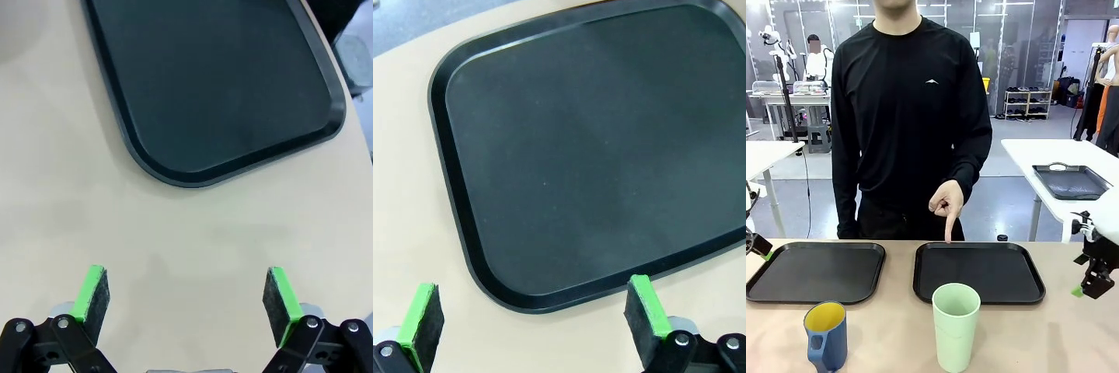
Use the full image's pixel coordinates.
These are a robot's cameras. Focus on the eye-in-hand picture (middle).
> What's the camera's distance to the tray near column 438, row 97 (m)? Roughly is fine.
I'd say 0.30 meters.
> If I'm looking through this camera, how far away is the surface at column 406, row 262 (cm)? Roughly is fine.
It's about 28 centimeters away.
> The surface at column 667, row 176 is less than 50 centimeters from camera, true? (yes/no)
yes
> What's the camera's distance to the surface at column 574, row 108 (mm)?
It's about 298 millimeters away.
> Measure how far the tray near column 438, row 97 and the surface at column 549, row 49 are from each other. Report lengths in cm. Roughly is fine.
I'd say 12 centimeters.
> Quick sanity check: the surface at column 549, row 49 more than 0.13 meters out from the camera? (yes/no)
yes
